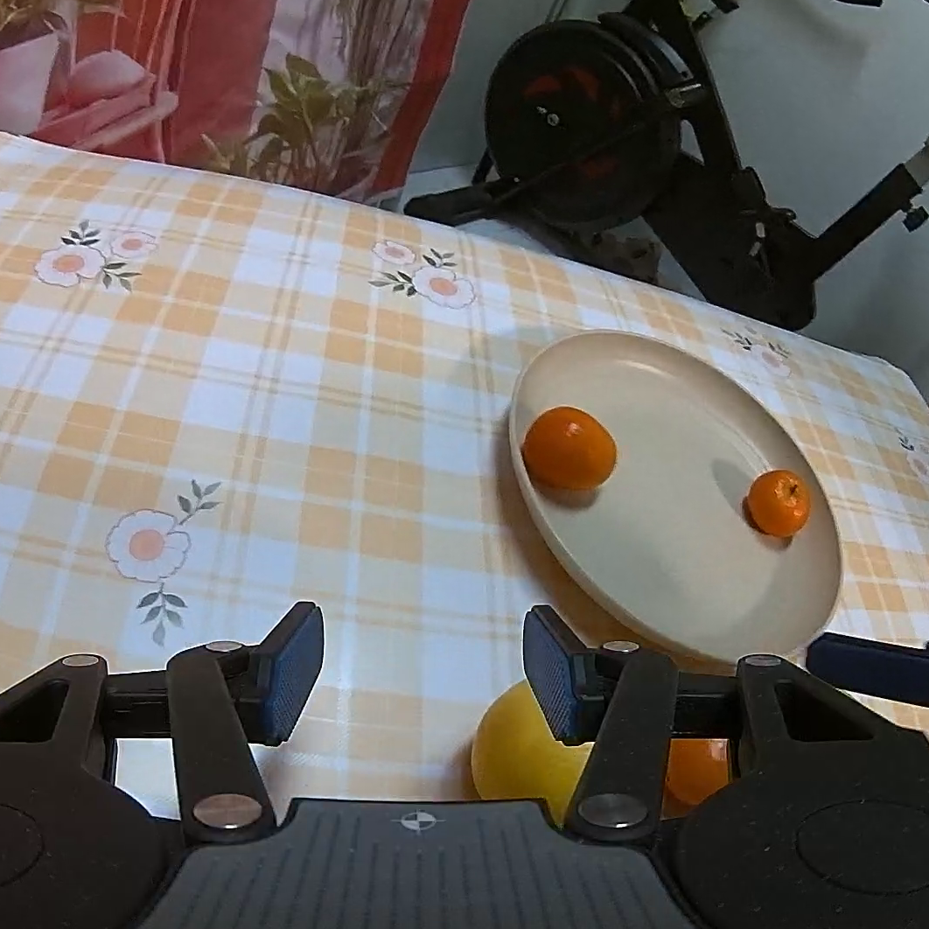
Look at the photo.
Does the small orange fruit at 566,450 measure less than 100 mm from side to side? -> Yes
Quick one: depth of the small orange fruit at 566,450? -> 272 mm
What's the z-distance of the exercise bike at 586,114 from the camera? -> 1165 mm
